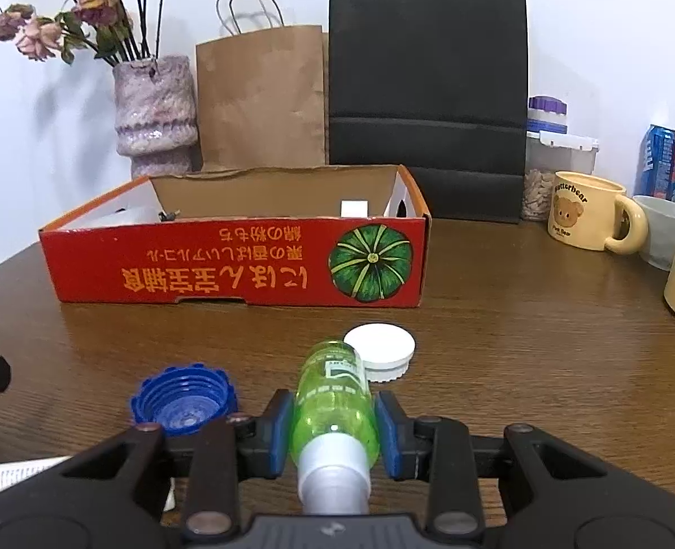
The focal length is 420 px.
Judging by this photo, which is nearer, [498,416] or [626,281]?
[498,416]

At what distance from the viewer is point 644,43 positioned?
0.473m

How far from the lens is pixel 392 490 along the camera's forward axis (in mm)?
165

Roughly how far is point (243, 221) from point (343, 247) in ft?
0.238

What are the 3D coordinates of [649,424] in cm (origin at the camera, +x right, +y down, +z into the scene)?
(18.3, 8.4, 18.3)

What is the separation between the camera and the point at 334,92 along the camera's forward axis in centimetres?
50.7

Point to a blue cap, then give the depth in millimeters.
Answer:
(184, 399), 202 millimeters

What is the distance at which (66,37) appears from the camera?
0.467 metres

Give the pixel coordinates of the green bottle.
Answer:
(333, 401)

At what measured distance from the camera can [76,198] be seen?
76.5cm

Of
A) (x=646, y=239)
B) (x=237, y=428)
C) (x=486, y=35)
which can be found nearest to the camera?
(x=237, y=428)

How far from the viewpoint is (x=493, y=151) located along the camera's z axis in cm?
49.6

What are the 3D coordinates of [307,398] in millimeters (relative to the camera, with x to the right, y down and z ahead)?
(-9, 37, 122)

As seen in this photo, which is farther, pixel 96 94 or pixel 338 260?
pixel 96 94

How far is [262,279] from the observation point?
31.0 cm

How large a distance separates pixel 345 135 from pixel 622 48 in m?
0.489

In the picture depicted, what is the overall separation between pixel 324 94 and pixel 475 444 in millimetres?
564

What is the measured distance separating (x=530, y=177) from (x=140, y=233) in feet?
1.559

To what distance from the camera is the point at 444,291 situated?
34.5cm

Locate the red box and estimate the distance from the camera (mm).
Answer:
[232, 267], 307 mm

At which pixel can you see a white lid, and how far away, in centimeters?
(383, 347), 24.0 centimeters
